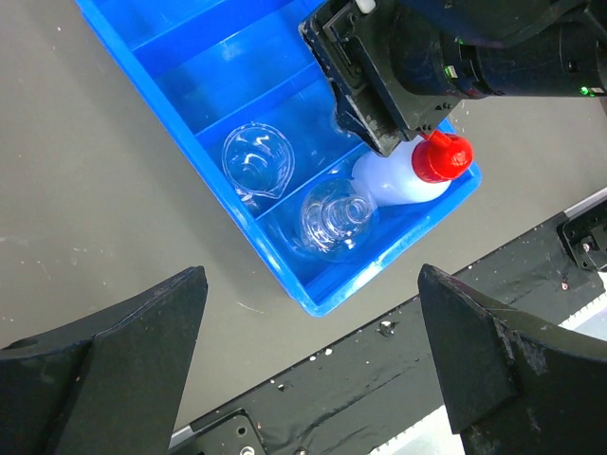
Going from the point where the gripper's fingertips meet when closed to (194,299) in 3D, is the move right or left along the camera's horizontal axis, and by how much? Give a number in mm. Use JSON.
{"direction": "left", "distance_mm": 42}

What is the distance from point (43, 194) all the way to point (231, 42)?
225mm

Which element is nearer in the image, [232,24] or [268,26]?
[232,24]

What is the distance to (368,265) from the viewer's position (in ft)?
0.978

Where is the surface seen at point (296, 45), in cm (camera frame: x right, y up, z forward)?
(-1.2, 18.8, 38.0)

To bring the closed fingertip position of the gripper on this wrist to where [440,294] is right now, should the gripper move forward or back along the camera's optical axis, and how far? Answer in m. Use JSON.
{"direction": "back", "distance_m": 0.027}

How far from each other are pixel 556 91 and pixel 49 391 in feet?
0.596

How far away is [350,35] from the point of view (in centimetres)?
19.2

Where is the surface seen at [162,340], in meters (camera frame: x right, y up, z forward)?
(-0.043, -0.033, 0.108)

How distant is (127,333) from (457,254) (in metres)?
0.389

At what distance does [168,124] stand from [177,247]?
0.397ft

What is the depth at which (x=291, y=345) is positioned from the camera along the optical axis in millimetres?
364

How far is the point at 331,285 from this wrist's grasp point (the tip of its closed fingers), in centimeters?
16.3

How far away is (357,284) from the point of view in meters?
0.295

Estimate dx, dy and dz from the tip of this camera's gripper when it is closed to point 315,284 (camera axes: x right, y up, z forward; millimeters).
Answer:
(5, -33, 194)

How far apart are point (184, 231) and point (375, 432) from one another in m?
0.276

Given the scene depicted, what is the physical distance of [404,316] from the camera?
0.393 meters

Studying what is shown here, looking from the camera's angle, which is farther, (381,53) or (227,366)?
(227,366)

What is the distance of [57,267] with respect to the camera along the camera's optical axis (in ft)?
1.049

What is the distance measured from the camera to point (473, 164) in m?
0.325

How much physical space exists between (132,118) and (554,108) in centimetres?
48.9

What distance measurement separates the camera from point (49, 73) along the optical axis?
329 millimetres

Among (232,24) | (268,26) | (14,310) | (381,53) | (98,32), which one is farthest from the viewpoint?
(268,26)

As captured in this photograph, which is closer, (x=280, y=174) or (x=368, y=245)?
(x=280, y=174)

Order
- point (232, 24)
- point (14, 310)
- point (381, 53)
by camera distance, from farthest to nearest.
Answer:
point (232, 24), point (14, 310), point (381, 53)

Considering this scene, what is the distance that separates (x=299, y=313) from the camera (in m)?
0.368

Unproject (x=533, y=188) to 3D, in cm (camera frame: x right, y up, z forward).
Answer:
(27.3, 4.8, 44.5)
